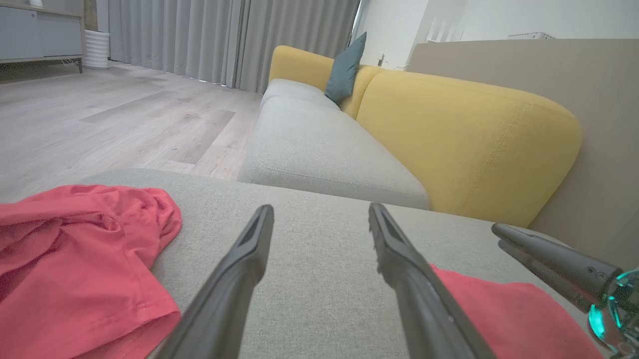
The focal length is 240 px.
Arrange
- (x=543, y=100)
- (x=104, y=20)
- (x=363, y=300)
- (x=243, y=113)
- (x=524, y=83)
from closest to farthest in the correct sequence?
(x=363, y=300) → (x=543, y=100) → (x=524, y=83) → (x=243, y=113) → (x=104, y=20)

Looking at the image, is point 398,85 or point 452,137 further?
point 398,85

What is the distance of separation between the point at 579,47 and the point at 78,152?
193.2 cm

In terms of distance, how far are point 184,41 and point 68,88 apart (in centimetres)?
175.7

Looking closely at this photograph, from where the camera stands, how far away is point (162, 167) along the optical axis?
3.629 ft

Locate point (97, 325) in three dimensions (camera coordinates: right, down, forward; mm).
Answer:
(-160, 97, 166)

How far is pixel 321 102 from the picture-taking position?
1.668 m

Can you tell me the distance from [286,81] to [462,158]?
1.981m

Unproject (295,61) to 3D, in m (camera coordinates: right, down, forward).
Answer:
(-0.259, -1.380, 2.586)

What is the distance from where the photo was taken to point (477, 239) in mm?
452

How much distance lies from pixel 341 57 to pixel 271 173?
171.7cm

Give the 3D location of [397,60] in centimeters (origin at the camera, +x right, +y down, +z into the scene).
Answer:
(60.1, -101.1, 187.5)

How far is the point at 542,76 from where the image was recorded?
81.5cm

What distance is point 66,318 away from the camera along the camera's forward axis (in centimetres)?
16.0

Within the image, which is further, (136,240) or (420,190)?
(420,190)

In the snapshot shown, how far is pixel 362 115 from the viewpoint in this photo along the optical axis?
1.545 metres

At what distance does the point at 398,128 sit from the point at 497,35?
91.8cm

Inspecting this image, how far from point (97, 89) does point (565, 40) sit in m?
2.830

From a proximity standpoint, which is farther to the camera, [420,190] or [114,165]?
[114,165]

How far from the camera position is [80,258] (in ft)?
0.604

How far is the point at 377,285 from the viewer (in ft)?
0.927

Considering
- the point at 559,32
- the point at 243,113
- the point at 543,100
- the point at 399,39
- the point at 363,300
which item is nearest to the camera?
the point at 363,300

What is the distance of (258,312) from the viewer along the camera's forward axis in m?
0.224
